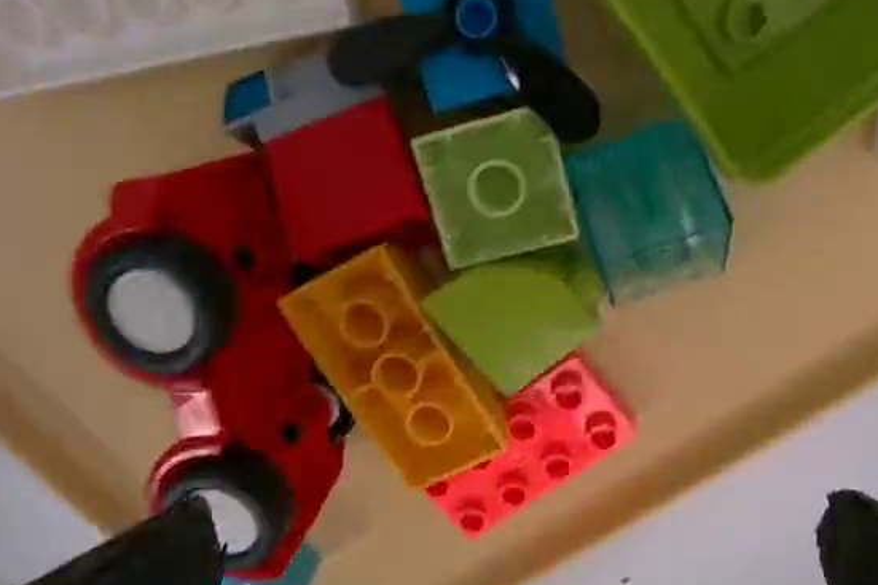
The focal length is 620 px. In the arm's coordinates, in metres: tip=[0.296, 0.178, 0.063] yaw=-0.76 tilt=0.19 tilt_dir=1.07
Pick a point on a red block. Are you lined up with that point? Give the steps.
Red block: at (566, 423)
Spot straight below the gripper: (532, 377)
Gap right in the picture ≈ 0.009 m
Gap up in the picture ≈ -0.024 m
Picture right, in the arm's axes = (cos(yaw), sin(yaw)) = (cos(-0.76), sin(-0.76)) = (0.725, -0.689)
Picture up, in the arm's axes = (-sin(yaw), cos(yaw)) = (0.689, 0.725)
Move = gap right * picture right + gap up * picture up = 0.009 * (0.725, -0.689) + (-0.024) * (0.689, 0.725) = (-0.010, -0.024) m
Target = tip + move = (0.296, 0.178) + (-0.010, -0.024) = (0.286, 0.154) m
Distance to move = sqrt((-0.010)^2 + (-0.024)^2) = 0.026 m
Lined up (within 0.02 m)? 0.026 >= 0.02, so no
